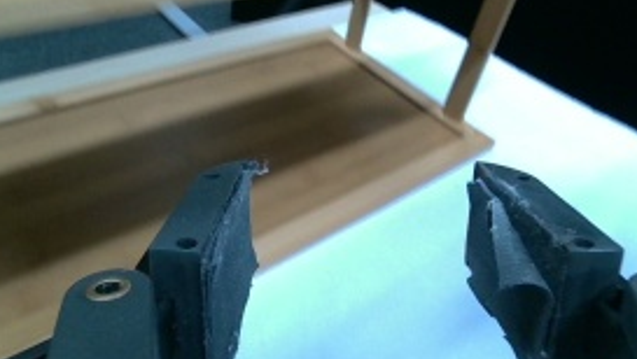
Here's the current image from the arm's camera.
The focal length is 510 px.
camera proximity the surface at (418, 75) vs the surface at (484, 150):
surface at (484, 150)
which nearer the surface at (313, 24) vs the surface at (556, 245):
surface at (556, 245)
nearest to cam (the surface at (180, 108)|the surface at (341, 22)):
surface at (180, 108)
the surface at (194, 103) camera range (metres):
0.420
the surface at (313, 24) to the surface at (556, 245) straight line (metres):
0.552
